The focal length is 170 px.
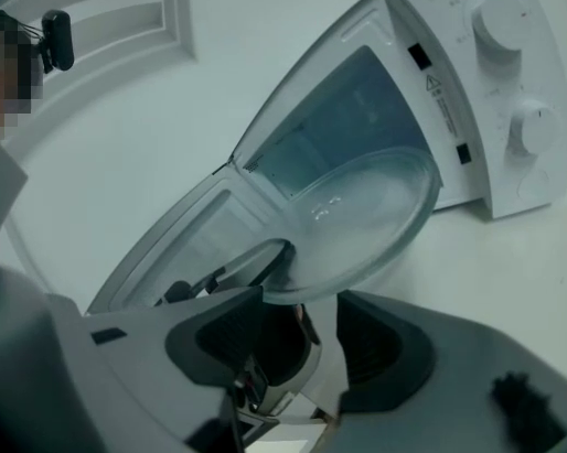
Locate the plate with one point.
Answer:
(364, 216)

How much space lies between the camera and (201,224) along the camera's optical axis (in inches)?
10.70

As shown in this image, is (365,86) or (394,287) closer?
(394,287)

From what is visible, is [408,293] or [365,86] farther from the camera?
[365,86]

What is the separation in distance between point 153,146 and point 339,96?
56.3cm

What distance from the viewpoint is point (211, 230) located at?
0.925 feet

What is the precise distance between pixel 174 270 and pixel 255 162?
0.801 ft

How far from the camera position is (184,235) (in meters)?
0.25

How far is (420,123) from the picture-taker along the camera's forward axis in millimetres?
107

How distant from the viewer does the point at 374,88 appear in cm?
25.5

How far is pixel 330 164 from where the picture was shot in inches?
18.40

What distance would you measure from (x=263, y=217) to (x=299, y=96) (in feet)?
0.72

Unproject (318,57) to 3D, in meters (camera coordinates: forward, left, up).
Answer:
(0.110, -0.029, 0.159)

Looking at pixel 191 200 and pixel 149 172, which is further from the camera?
pixel 149 172

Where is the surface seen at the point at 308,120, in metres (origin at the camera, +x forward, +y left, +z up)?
(0.404, -0.065, 0.294)

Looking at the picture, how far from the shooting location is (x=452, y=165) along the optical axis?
11.5 cm

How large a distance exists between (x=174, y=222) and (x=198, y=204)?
0.05 metres

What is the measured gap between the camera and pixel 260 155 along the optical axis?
12.88 inches
